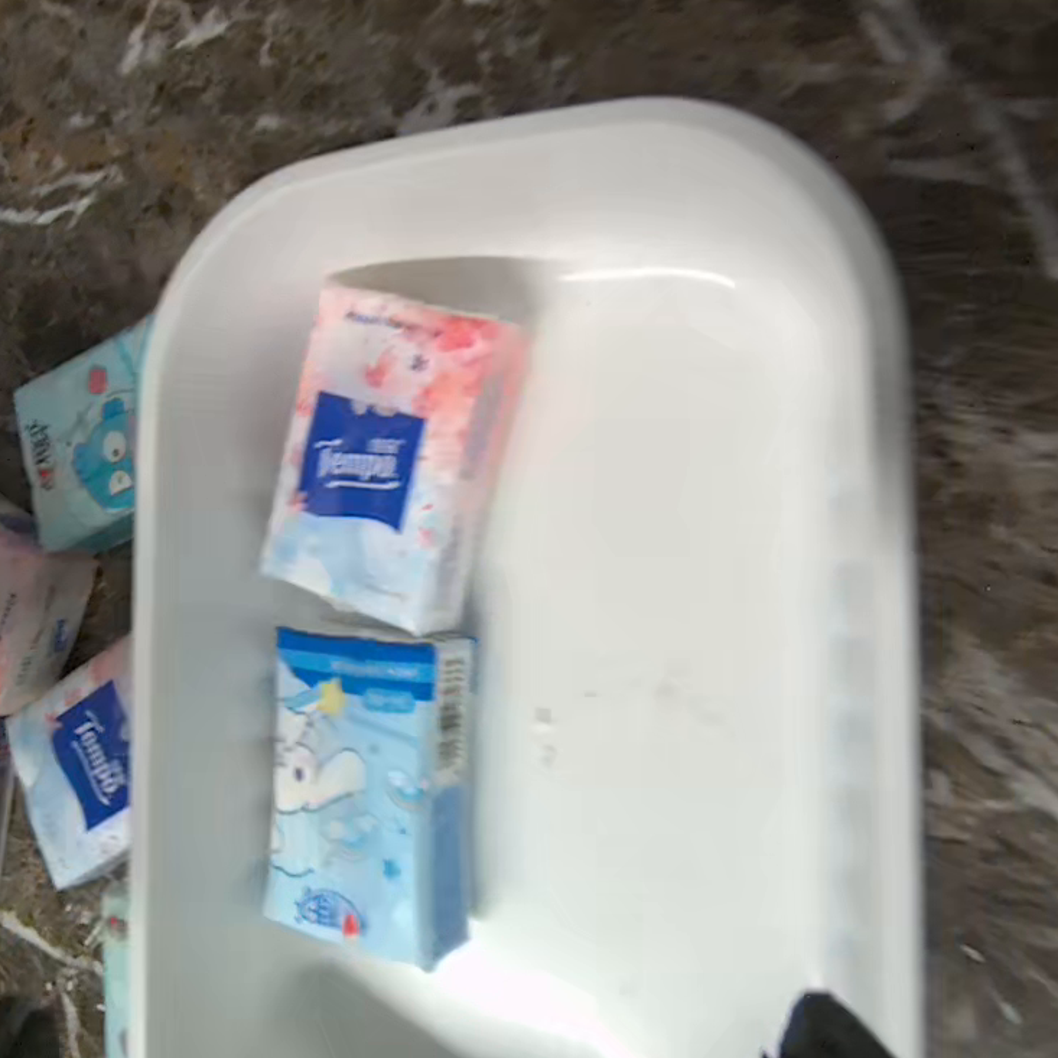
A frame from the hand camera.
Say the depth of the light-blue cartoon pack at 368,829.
0.237 m.

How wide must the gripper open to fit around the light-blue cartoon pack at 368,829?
0.049 m.

